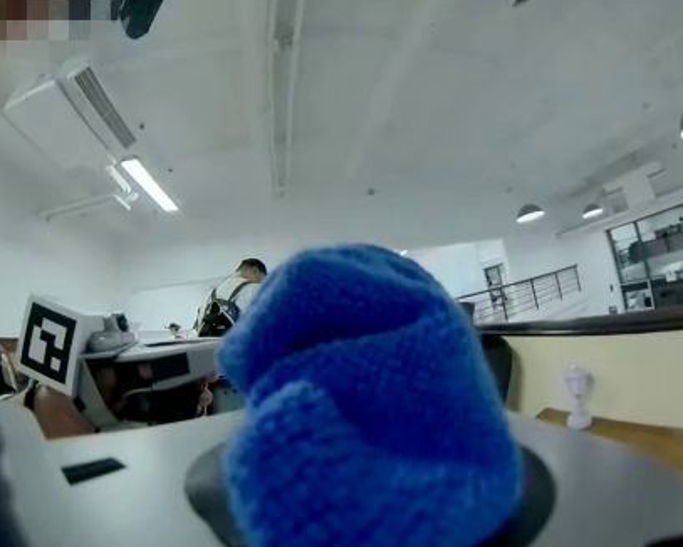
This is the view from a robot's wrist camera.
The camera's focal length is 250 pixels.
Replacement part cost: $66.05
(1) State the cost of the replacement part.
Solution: The replacement part costs $66.05.
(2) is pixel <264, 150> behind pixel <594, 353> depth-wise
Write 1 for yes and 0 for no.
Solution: 1
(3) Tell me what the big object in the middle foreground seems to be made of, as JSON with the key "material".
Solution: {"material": "fabric"}
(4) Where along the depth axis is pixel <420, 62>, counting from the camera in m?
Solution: 2.12
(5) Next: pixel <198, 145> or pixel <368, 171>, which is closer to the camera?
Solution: pixel <198, 145>
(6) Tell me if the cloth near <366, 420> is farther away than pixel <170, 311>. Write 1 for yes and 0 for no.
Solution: 0
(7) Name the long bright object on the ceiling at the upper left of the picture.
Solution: a tube-style ceiling light
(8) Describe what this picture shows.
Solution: A crumpled blue fabric item fills the foreground over a grey table in a white-ceilinged indoor workspace, with a person wearing a backpack, a black-and-white marker and a railing behind it.
